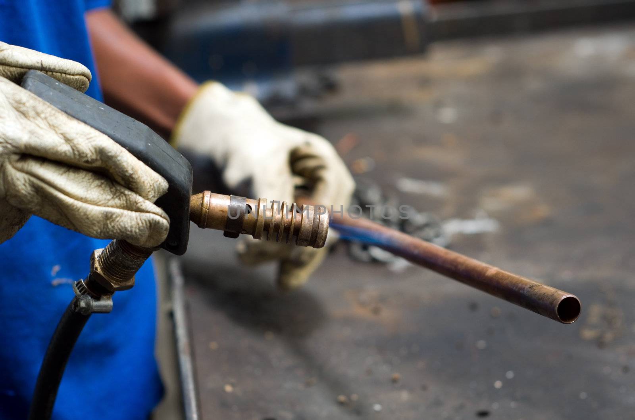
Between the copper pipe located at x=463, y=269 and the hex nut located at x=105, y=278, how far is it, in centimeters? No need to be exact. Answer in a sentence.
The distance of the hex nut located at x=105, y=278 from the copper pipe located at x=463, y=269 is about 21 cm.
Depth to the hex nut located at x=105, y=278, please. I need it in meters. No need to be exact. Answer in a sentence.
The z-distance from the camera to the hex nut located at x=105, y=278 is 0.50 m.
